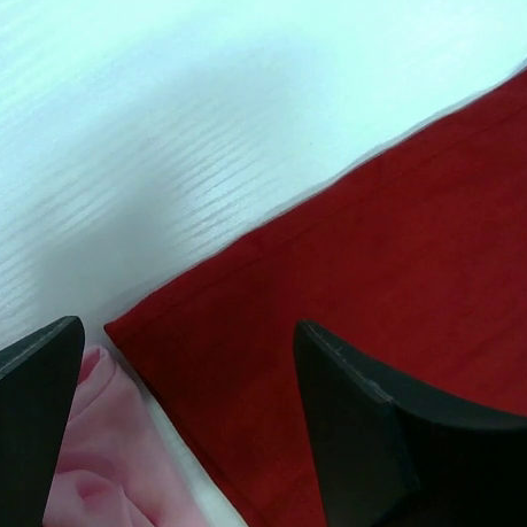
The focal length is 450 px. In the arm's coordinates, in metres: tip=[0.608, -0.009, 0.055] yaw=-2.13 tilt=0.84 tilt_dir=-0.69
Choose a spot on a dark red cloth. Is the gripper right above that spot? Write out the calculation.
Dark red cloth: pixel (434, 257)
Spot straight below the gripper: (181, 319)
Gap right in the picture ≈ 0.099 m
Gap up in the picture ≈ 0.022 m
Picture right, in the arm's axes = (cos(yaw), sin(yaw)) = (cos(-2.13), sin(-2.13)) = (-0.531, -0.848)
Picture up, in the arm's axes = (-sin(yaw), cos(yaw)) = (0.848, -0.531)
Move = gap right × picture right + gap up × picture up = 0.099 × (-0.531, -0.848) + 0.022 × (0.848, -0.531) = (-0.034, -0.096) m
Target = tip + move = (0.608, -0.009) + (-0.034, -0.096) = (0.574, -0.105) m
Length of the move = √((-0.034)² + (-0.096)²) = 0.102 m
Lined up (within 0.02 m)? 0.102 ≥ 0.02, so no
